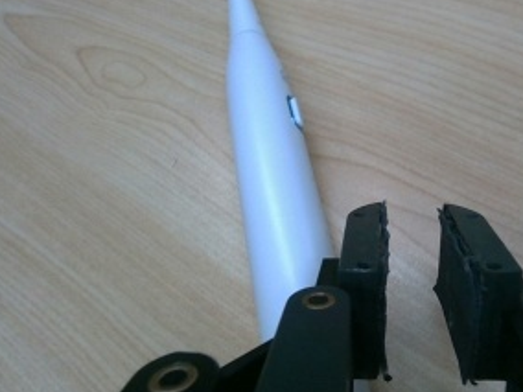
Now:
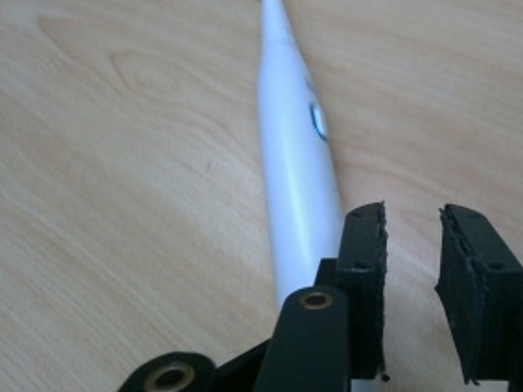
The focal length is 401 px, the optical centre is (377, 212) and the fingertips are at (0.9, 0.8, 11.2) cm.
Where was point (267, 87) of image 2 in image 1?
[237, 78]
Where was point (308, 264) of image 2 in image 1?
[287, 262]
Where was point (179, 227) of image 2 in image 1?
[143, 224]
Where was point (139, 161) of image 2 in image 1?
[103, 157]
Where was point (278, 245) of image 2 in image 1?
[254, 243]
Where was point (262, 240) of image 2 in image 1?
[230, 235]
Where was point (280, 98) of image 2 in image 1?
[251, 90]
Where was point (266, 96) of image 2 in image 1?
[235, 88]
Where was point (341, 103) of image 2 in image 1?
[313, 95]
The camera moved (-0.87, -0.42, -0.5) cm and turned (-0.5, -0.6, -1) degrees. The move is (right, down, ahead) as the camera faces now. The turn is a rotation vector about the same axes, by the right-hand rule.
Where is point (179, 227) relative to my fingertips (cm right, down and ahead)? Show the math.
Same point in image 1: (143, 224)
Lens distortion: small
Corrected for the turn = (143, 224) rotated by (0.5, 0.6, 1) degrees = (148, 216)
Parallax in x = 148 − 179 = -31 px
Pixels from centre = 148 − 377 = -229 px
Depth = (focal length × move right − pixels from centre × move ahead) ÷ parallax = (401 × (-0.87) − (-229) × (-0.5)) ÷ (-31) = (-348.87 − 114.5) ÷ (-31) = -463.37 ÷ (-31) = 14.9 cm
Right of the camera = (x − centre x) × depth ÷ focal length = (179 − 377) × 14.9 ÷ 401 = -7.4 cm
Down from the camera = (y − centre y) × depth ÷ focal length = (227 − 212) × 14.9 ÷ 401 = 0.6 cm
From the fingertips = (right, down, depth) − fingertips = (-7.4, 0.6, 14.9) − (0.9, 0.8, 11.2) = (-8.3, -0.2, 3.7) cm
Between the fingers? no
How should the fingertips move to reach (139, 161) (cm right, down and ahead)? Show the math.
Same point in image 1: (103, 157)
Lens distortion: small
Corrected for the turn = (103, 157) rotated by (0.5, 0.6, 1) degrees = (110, 149)
Parallax in x = 110 − 139 = -29 px
Pixels from centre = 110 − 377 = -267 px
Depth = (focal length × move right − pixels from centre × move ahead) ÷ parallax = (401 × (-0.87) − (-267) × (-0.5)) ÷ (-29) = (-348.87 − 133.5) ÷ (-29) = -482.37 ÷ (-29) = 16.6 cm
Right of the camera = (x − centre x) × depth ÷ focal length = (139 − 377) × 16.6 ÷ 401 = -9.9 cm
Down from the camera = (y − centre y) × depth ÷ focal length = (161 − 212) × 16.6 ÷ 401 = -2.1 cm
From the fingertips = (right, down, depth) − fingertips = (-9.9, -2.1, 16.6) − (0.9, 0.8, 11.2) = (-10.8, -2.9, 5.4) cm
Between the fingers? no
